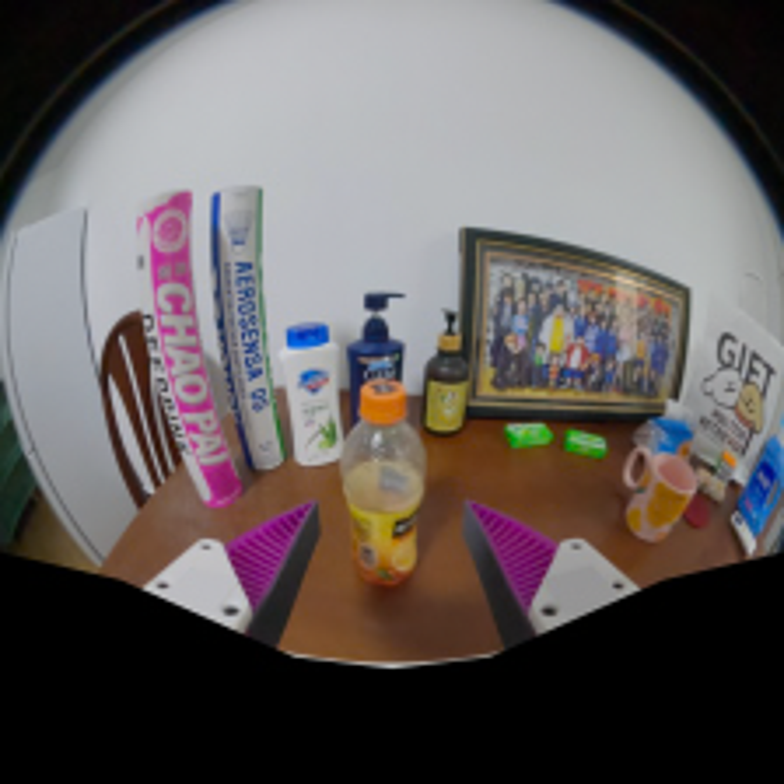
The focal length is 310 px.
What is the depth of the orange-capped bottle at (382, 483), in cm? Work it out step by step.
Physical size ~ 5.9 cm
Opposite edges: (344, 483), (425, 483)
Size in pixels = 425 - 344 = 81 px
Depth = focal length * physical size / size in pixels = 310 * 5.9 / 81 = 22.6 cm
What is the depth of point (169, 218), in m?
0.199
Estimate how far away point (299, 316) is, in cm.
62.5
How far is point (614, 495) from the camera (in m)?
0.359
